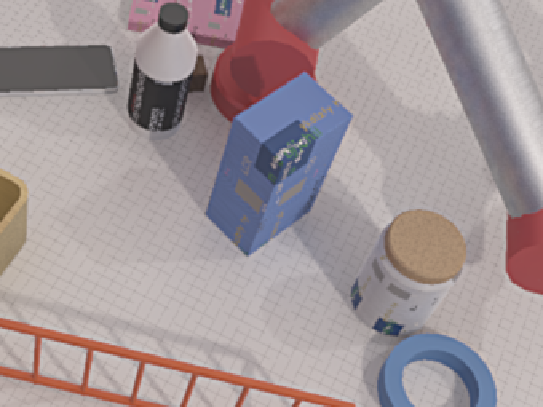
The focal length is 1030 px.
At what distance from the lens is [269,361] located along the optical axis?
1000 millimetres

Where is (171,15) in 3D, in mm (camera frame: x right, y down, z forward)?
(-98, -184, 1009)

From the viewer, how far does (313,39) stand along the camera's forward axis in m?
1.06

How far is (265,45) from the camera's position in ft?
3.48

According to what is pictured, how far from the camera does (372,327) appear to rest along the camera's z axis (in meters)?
1.04

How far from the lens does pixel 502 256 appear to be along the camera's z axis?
1136 millimetres

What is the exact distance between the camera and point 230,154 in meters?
0.99

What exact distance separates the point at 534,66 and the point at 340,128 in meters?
0.43

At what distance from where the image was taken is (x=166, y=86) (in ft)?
3.45

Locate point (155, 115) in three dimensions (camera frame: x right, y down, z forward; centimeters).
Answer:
(-12.3, -9.3, 108.9)

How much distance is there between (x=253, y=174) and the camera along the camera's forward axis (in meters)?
0.98
